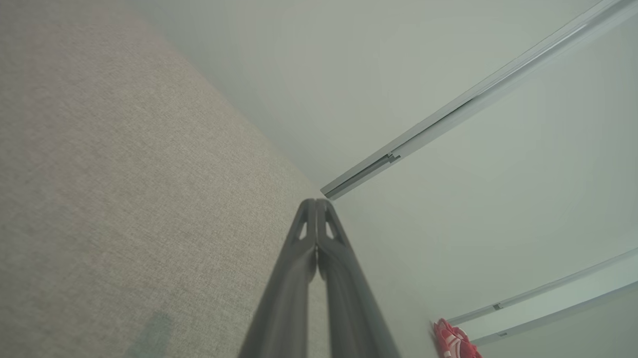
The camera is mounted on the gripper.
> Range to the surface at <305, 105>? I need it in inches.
25.7 in.
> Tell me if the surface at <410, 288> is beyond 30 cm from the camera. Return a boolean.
True
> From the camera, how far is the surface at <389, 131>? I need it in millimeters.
702 mm.
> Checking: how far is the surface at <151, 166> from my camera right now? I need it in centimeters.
19.5 cm.
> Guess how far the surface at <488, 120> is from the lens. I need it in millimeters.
696 mm.
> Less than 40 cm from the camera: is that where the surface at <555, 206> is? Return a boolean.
False
